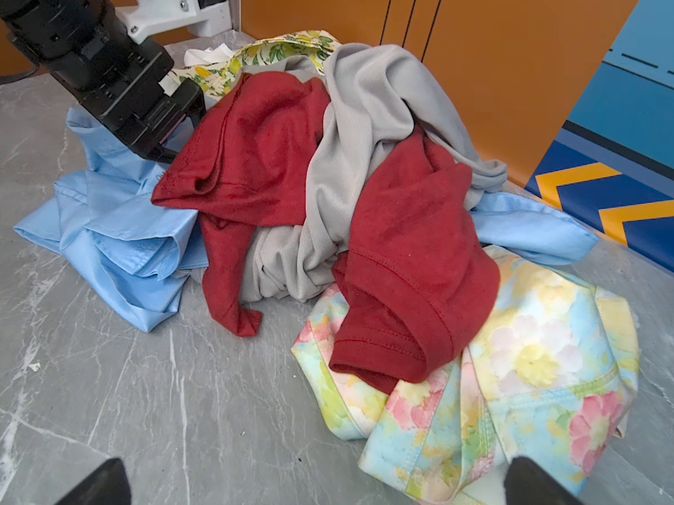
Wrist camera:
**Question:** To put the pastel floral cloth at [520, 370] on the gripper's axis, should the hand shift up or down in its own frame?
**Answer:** down

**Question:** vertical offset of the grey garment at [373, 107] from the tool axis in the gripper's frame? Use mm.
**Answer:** 59 up

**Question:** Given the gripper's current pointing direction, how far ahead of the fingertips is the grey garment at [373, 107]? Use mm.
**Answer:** 198

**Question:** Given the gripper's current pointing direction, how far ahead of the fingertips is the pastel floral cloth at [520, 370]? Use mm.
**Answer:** 112

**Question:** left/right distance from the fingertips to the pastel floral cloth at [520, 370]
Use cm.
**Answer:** 12.4 right

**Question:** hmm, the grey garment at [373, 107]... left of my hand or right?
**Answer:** right

